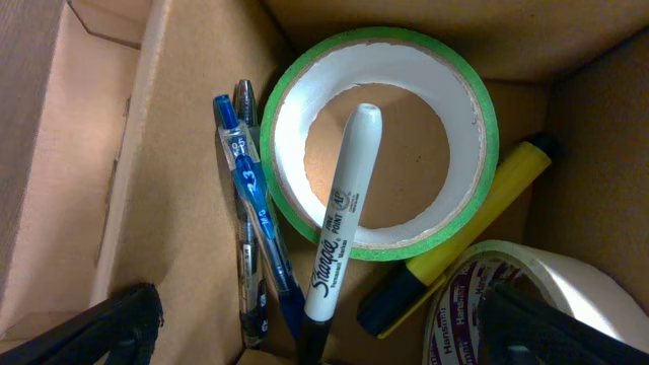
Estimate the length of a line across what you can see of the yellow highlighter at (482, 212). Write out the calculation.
True span ~ 11.8 cm
Edge pixels: (365, 329), (555, 141)
Apparent span = sqrt((555 - 365)**2 + (329 - 141)**2) = 267 px
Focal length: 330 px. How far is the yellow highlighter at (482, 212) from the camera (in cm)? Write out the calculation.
Distance from the camera = focal length * true span / apparent span = 330 * 11.8 / 267 = 14.6 cm
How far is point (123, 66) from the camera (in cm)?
20.0
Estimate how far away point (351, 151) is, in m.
0.094
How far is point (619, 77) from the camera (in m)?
0.115
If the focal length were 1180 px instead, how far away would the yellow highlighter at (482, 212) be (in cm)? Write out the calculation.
Distance from the camera = focal length * true span / apparent span = 1180 * 11.8 / 267 = 52.1 cm
